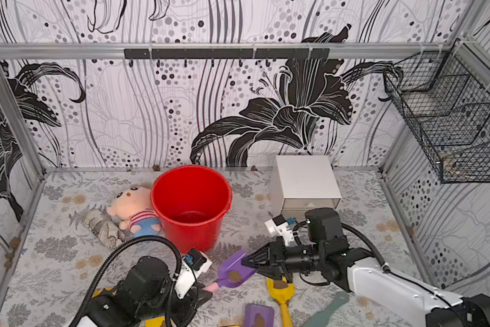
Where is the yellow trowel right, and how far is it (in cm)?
(283, 296), 94.1 cm
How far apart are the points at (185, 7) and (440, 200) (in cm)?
85.5
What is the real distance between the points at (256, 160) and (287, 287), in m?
0.471
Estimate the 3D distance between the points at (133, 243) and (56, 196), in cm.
65.9
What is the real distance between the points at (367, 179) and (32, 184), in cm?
112.7
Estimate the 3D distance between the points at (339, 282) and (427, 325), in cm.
20.4
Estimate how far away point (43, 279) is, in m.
0.979
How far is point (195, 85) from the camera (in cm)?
104.3
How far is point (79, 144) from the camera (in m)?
1.192
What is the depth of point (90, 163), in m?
1.253
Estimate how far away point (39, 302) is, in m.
0.943
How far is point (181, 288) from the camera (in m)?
0.693
